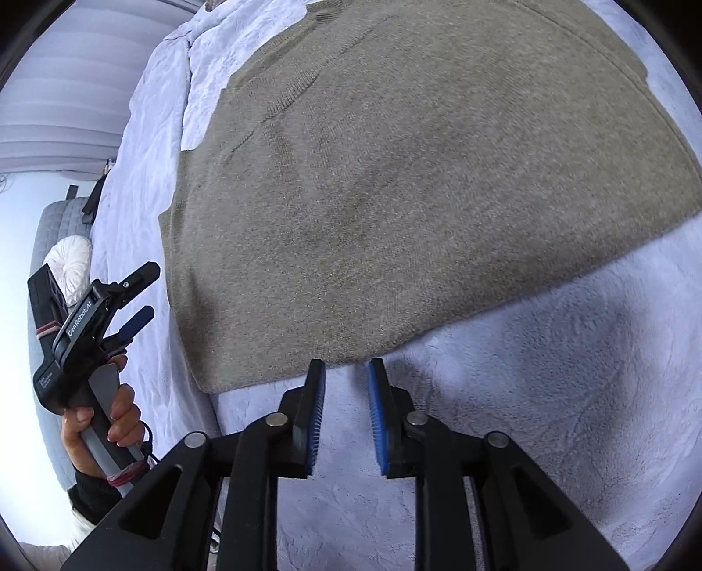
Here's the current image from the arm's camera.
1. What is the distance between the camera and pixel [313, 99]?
About 0.147 meters
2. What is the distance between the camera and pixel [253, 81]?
About 0.186 meters
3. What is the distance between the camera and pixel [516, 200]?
About 0.090 meters
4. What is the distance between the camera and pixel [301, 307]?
About 0.169 meters
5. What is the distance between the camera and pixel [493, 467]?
About 0.054 meters
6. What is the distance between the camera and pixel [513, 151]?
About 0.087 meters
